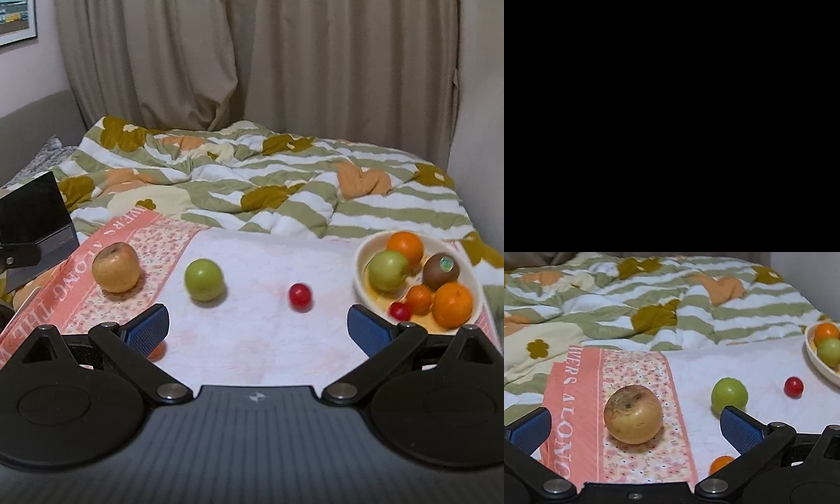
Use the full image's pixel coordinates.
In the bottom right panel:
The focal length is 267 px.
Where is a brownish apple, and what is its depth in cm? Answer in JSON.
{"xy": [633, 414], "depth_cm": 29.6}
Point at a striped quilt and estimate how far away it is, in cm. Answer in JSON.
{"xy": [622, 304], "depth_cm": 94.7}
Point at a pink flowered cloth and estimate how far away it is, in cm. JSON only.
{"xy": [636, 364], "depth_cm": 44.7}
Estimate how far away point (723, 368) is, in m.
0.430
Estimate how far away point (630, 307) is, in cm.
92.8
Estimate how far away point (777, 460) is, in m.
0.076
